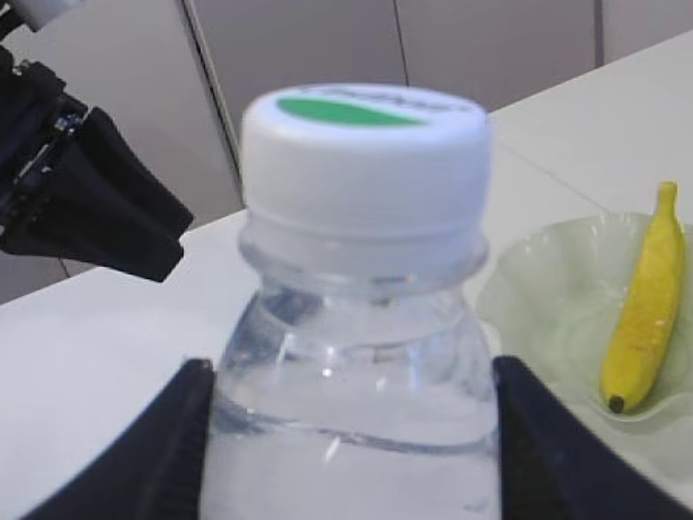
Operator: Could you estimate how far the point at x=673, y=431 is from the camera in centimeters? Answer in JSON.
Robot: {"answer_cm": 54}
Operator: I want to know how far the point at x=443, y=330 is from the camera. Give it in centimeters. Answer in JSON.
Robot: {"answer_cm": 10}
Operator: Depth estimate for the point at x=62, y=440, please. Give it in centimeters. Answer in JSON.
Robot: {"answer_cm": 66}
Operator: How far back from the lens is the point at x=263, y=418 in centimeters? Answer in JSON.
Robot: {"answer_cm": 11}
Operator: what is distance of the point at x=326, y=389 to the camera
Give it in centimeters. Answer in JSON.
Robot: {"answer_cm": 10}
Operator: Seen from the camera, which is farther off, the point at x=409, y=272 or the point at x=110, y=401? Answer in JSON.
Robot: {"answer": "point at x=110, y=401"}
